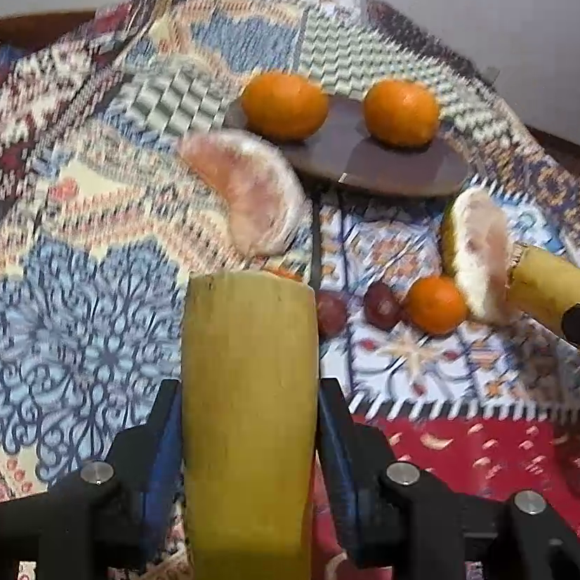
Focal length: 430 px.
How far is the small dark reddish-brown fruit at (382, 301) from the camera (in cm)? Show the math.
Physical size ~ 2.5 cm
Endpoints: (382, 281), (382, 329)
Apparent size = 329 - 281 = 48 px
Distance from the camera = focal length * physical size / apparent size = 430 * 2.5 / 48 = 22.4 cm
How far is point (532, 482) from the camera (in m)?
0.153
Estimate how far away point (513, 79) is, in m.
1.486
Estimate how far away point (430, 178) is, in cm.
28.9
